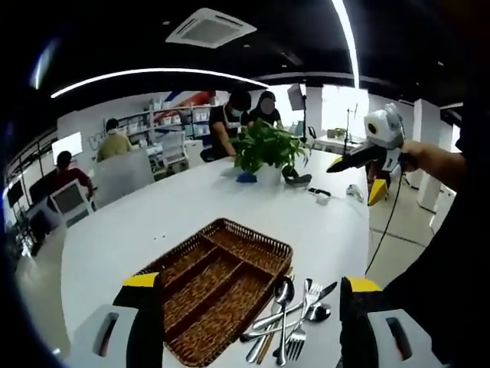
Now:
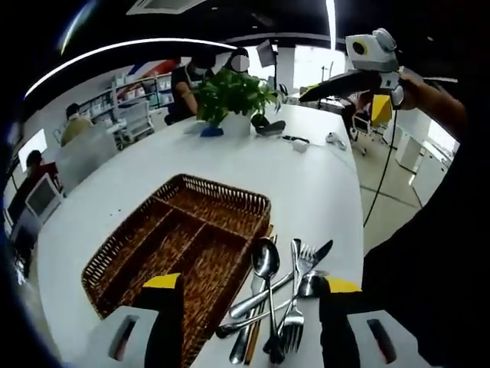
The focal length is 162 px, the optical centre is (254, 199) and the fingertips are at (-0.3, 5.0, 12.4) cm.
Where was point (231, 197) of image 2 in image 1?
[263, 242]
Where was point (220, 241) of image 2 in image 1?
[251, 274]
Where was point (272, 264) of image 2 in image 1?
[288, 295]
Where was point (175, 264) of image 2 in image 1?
[216, 288]
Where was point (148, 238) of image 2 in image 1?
[195, 265]
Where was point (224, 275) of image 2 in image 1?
[252, 299]
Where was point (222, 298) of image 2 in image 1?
[249, 315]
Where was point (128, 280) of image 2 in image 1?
[171, 294]
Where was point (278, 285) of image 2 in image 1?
[290, 310]
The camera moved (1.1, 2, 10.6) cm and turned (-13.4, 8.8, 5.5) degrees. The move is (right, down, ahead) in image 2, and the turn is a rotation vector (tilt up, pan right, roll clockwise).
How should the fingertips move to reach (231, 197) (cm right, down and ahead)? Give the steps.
In image 1: (263, 242)
Lens distortion: small
Corrected for the turn = (263, 242) rotated by (13.4, -8.8, -5.5) degrees = (240, 203)
Shift in x = 240 - 231 = 9 px, too small to triangulate
Estimated depth ≈ 35.1 cm
Right of the camera = (x - centre x) · depth / focal length = (231 - 254) · 35.1 / 162 = -5.0 cm
Down from the camera = (y - centre y) · depth / focal length = (197 - 199) · 35.1 / 162 = -0.4 cm
Offset = (right, down, depth) - fingertips = (-5.0, -0.4, 35.1) - (-0.3, 5.0, 12.4) = (-4.7, -5.4, 22.7) cm
Between the fingers? no
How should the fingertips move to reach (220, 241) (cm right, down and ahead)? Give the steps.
In image 1: (251, 274)
Lens distortion: too large to triangulate
Estimated depth ≈ 27.8 cm
Right of the camera ≈ -6.1 cm
Down from the camera ≈ 7.3 cm
Offset = (right, down, depth) - fingertips = (-6.1, 7.3, 27.8) - (-0.3, 5.0, 12.4) = (-5.8, 2.3, 15.4) cm
Between the fingers? no
